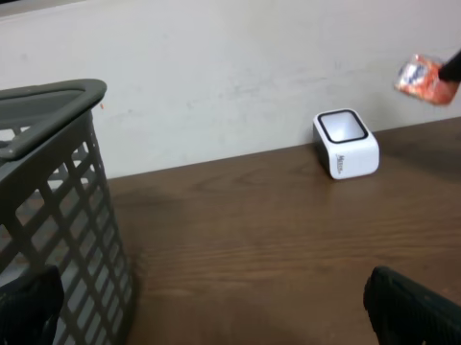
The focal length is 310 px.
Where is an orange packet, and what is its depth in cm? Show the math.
Pixel: (419, 82)
Opposite edges: (421, 99), (436, 61)
Apparent size = √((436 − 421)² + (99 − 61)²) = 41 px
True size ≈ 5.2 cm
Distance = focal length × true size ÷ apparent size = 310 × 5.2 ÷ 41 = 39.3 cm
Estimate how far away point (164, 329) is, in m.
0.368
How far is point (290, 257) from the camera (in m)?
0.430
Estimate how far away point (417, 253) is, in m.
0.397
